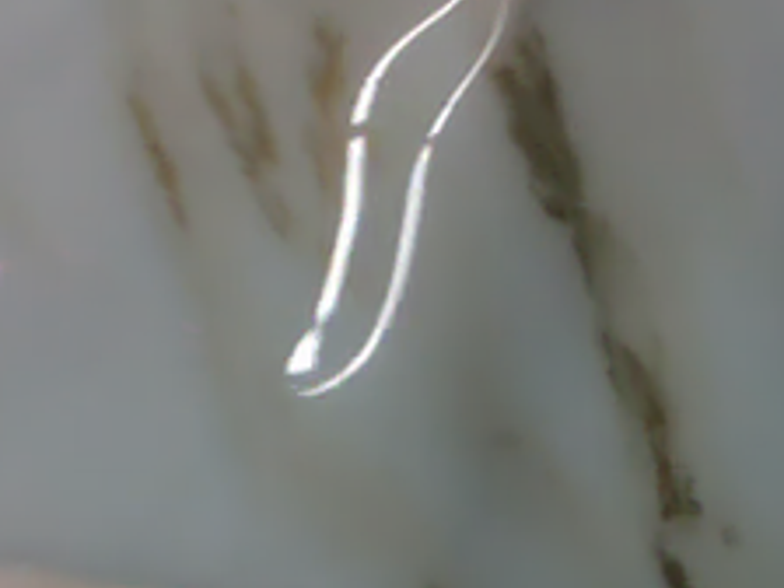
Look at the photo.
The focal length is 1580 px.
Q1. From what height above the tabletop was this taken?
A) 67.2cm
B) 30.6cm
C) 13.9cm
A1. B

